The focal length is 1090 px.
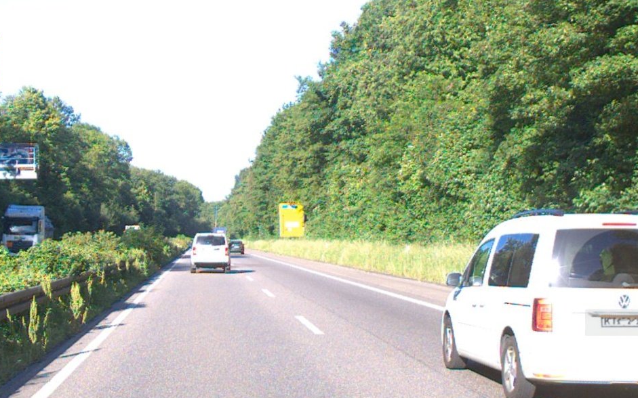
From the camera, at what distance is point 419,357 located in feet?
47.4

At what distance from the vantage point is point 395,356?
1449 cm

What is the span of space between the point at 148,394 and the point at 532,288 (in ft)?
12.4

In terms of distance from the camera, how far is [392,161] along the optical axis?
6530 cm

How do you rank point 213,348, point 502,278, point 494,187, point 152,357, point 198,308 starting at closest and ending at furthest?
1. point 502,278
2. point 152,357
3. point 213,348
4. point 198,308
5. point 494,187

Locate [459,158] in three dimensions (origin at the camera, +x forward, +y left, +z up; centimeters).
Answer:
(4947, -620, 170)

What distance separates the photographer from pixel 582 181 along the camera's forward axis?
3450 cm

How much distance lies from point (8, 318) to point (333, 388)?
229 inches

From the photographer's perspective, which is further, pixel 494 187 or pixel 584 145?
pixel 494 187

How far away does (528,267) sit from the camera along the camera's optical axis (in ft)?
35.8

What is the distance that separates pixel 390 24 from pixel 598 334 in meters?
64.2

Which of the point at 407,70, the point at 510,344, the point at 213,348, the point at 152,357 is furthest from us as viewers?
the point at 407,70

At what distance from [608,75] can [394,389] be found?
1921cm

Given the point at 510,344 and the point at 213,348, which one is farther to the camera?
the point at 213,348

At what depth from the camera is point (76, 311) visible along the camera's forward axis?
58.9 ft

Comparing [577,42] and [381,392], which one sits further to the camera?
[577,42]

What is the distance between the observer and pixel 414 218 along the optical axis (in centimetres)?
6227

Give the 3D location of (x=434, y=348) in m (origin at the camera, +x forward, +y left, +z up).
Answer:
(15.56, -1.63, -2.02)

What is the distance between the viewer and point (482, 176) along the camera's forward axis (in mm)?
44707

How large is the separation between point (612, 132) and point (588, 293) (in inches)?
910

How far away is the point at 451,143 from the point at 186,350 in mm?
36811

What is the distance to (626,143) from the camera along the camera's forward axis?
32.3 m

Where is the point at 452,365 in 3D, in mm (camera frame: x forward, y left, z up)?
(13556, -1635, -1950)
